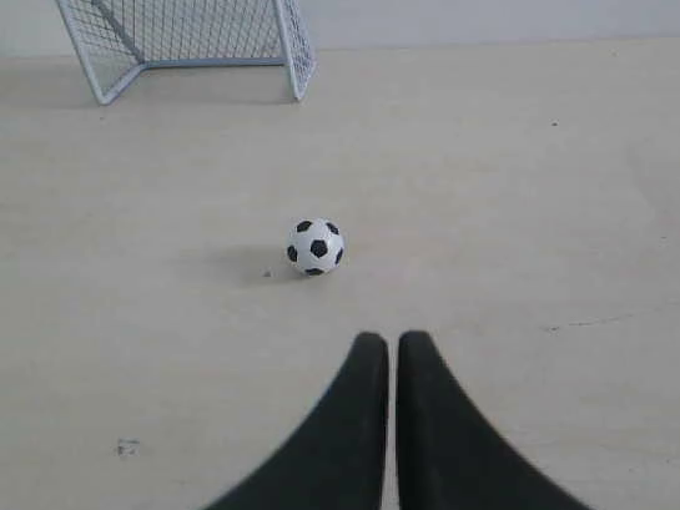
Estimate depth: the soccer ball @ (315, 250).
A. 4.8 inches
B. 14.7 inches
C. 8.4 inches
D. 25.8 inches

B

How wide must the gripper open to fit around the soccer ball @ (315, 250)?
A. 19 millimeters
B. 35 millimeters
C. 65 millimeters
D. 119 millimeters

B

